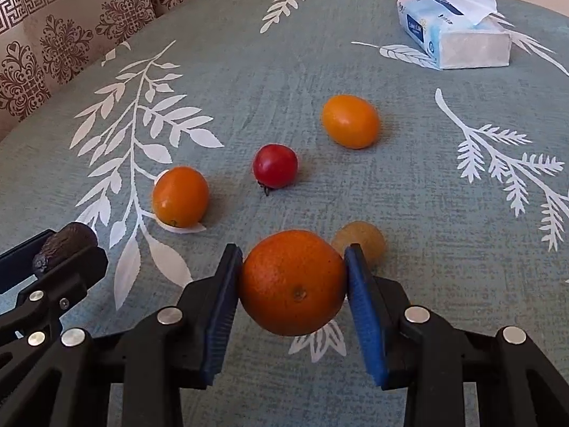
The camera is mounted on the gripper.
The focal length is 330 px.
Q: Tell me if the small red tomato at pixel (274, 166) would slide into a 4 centimetres opening without touching the sides. Return a boolean.
A: True
Q: Measure how far the small red tomato at pixel (274, 166) and the brownish round fruit at pixel (292, 285) are from each other. Give it in cm. A rough figure will do. Tell me briefly.
A: Somewhere around 11 centimetres.
